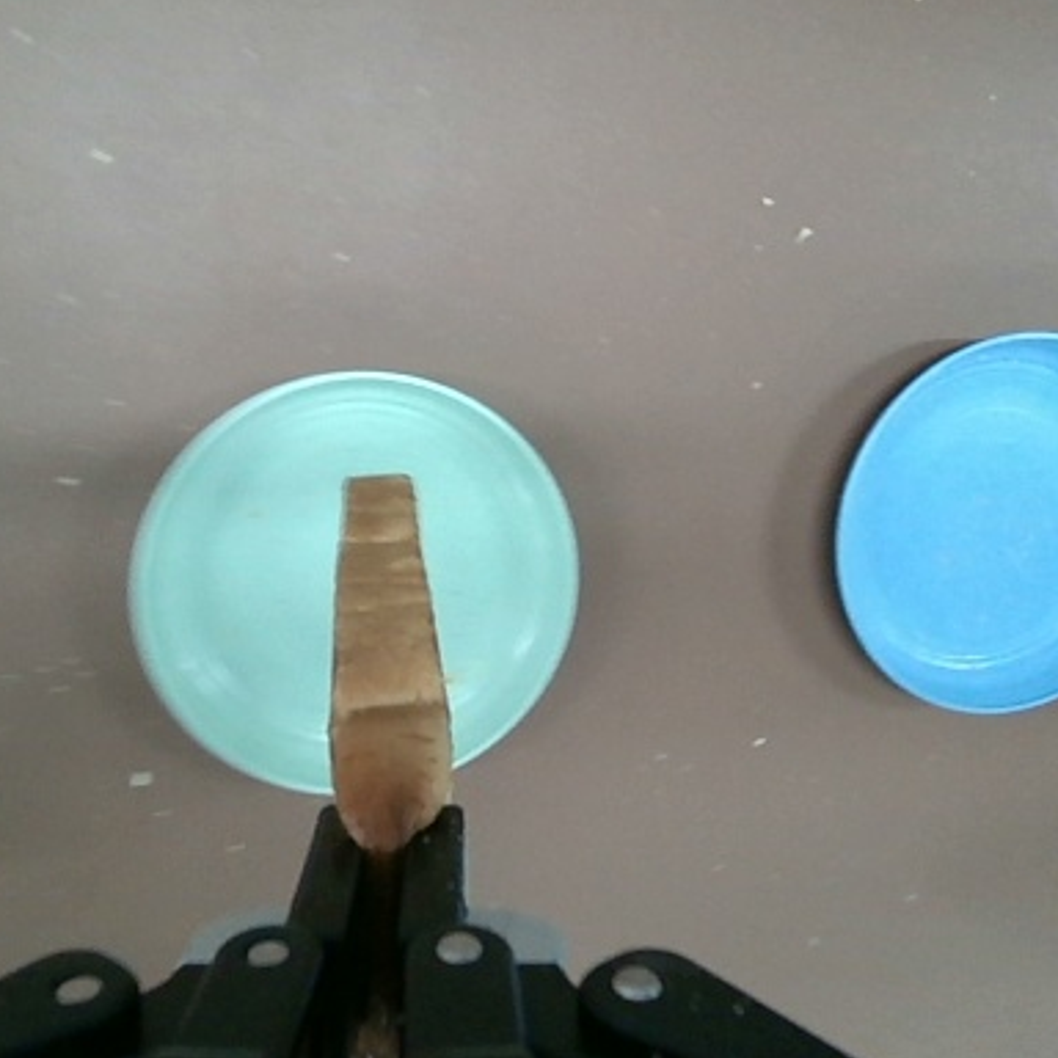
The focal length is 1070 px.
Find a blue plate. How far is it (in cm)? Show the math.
Position in the image: (1012, 513)
Edges: (1012, 334), (1012, 709)
Size in the image = 709 - 334 = 375 px
Real size ≈ 19.7 cm
Distance = focal length * real size / size in the image = 1070 * 19.7 / 375 = 56.2 cm
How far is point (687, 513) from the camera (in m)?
0.53
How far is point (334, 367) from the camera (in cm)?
48.6
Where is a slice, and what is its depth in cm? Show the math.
Position in the image: (387, 687)
Edges: (334, 665), (439, 665)
Size in the image = 439 - 334 = 105 px
Real size ≈ 1.6 cm
Distance = focal length * real size / size in the image = 1070 * 1.6 / 105 = 16.3 cm
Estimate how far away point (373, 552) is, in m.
0.20
